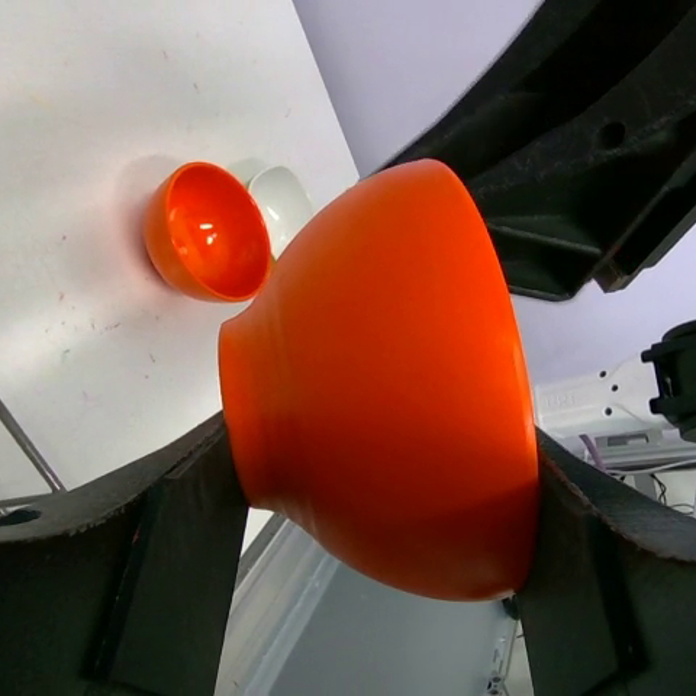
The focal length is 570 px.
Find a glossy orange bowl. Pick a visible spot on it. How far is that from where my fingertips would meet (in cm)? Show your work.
Where the fingertips would meet: pixel (381, 419), depth: about 14.9 cm
Glossy orange bowl: pixel (208, 245), depth: about 47.2 cm
Ahead = object depth - fingertip depth = 47.2 - 14.9 = 32.3 cm
Right of the fingertips: about -15.7 cm
Down from the fingertips: about -10.6 cm
Total distance = sqrt(ahead^2 + right^2 + down^2) = sqrt(32.3^2 + (-15.7)^2 + (-10.6)^2) = 37.4 cm
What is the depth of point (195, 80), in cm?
52.8
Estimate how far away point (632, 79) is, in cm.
14.6
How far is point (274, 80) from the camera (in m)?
0.649
